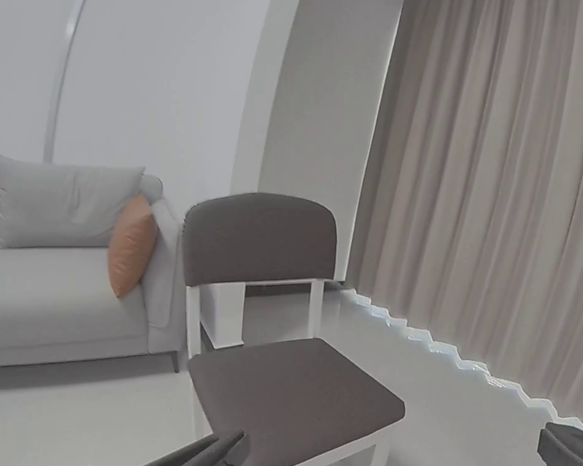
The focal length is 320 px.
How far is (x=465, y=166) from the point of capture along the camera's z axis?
1724mm

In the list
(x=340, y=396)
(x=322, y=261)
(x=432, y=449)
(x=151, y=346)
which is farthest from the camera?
(x=151, y=346)

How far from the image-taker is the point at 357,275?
251.7cm

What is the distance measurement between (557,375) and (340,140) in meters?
2.06

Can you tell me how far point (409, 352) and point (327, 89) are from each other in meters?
1.82

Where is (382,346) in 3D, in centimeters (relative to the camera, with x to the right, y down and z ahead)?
(51.5, 66.6, 175.6)

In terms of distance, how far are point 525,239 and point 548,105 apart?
0.74 meters

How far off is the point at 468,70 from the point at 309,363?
1.93m

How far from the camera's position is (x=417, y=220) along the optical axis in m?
1.95

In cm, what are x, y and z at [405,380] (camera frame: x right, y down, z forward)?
(53.6, 72.8, 139.7)

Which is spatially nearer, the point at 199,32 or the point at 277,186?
the point at 199,32

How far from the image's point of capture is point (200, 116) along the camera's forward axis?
5.621 feet

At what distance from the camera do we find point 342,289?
8.604ft

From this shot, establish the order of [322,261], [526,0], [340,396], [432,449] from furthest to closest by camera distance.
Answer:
[526,0] → [432,449] → [322,261] → [340,396]

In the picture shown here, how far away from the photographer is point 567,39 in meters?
1.16

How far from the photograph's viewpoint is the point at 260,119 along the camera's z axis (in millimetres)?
1285

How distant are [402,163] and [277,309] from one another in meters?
1.32

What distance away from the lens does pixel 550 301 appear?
3.981 ft

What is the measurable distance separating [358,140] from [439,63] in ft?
2.65

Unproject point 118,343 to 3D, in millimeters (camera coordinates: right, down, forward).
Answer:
(-674, 389, 1157)

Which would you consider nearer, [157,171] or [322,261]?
[322,261]

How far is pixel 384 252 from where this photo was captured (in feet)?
7.32

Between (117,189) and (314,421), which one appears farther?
(117,189)
